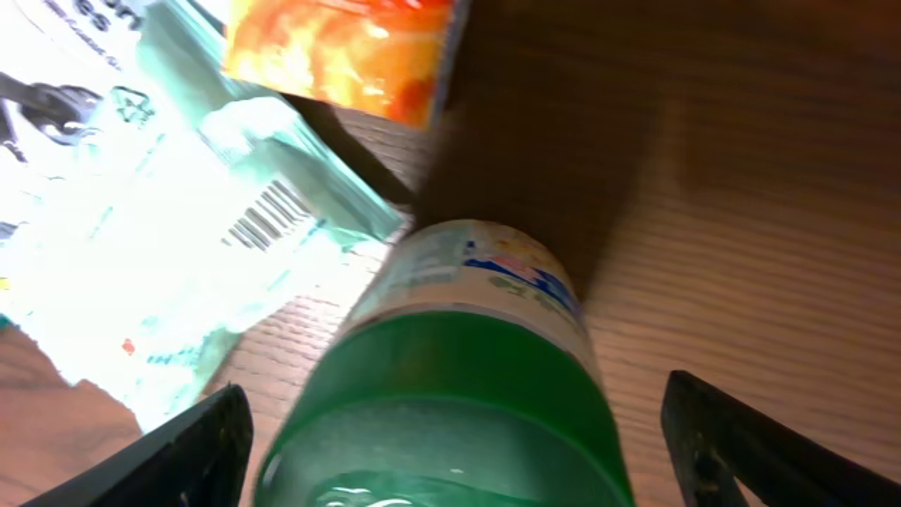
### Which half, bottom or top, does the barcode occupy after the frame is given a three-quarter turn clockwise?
bottom

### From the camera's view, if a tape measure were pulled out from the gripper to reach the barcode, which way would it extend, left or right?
left

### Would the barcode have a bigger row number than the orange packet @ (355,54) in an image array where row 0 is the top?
yes

